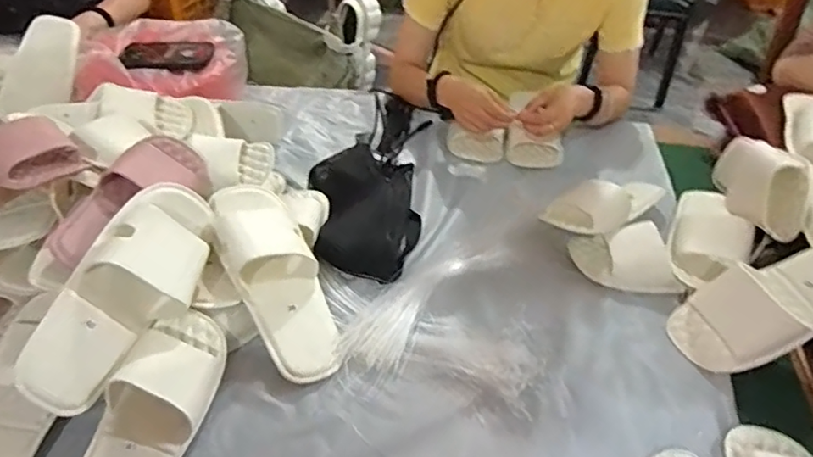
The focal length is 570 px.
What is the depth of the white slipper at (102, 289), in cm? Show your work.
Edge pixels: (198, 195), (45, 409)
Real size across the line of sight: about 30.3 cm
Apparent size = sqrt((198 - 45)^2 + (409 - 195)^2) = 263 px
Distance from the camera = focal length * real size / apparent size = 570 * 30.3 / 263 = 65.7 cm
